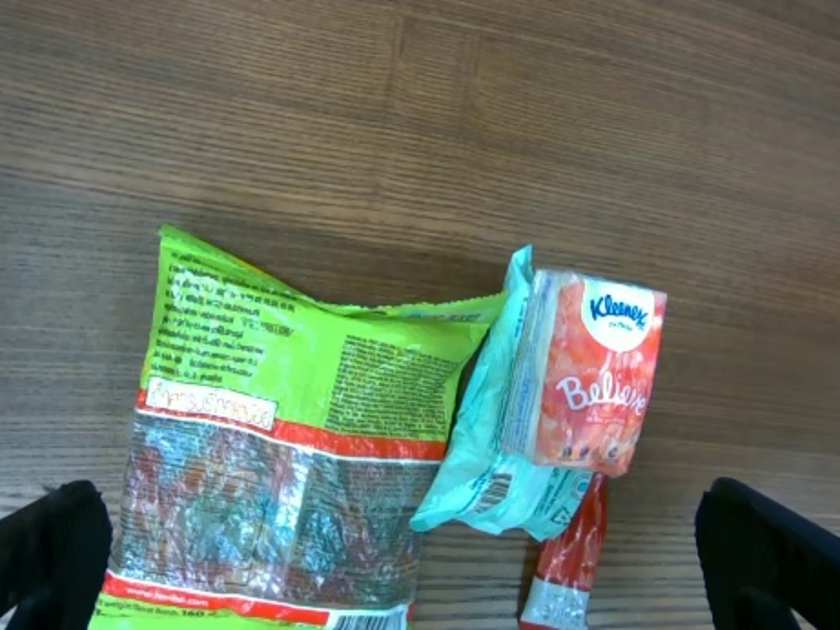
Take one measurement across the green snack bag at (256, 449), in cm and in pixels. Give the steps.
Physical size ≈ 12.0 cm
Edges: (134, 428), (430, 481)
Apparent size = √((430 − 134)² + (481 − 428)²) = 301 px
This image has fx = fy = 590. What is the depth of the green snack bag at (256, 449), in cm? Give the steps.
Distance from the camera = focal length × physical size / apparent size = 590 × 12.0 / 301 = 23.5 cm
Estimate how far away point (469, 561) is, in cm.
28.5
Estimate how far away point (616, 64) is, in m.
0.29
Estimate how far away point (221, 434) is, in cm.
23.0
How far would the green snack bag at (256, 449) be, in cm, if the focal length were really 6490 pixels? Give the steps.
Distance from the camera = focal length × physical size / apparent size = 6490 × 12.0 / 301 = 258.7 cm
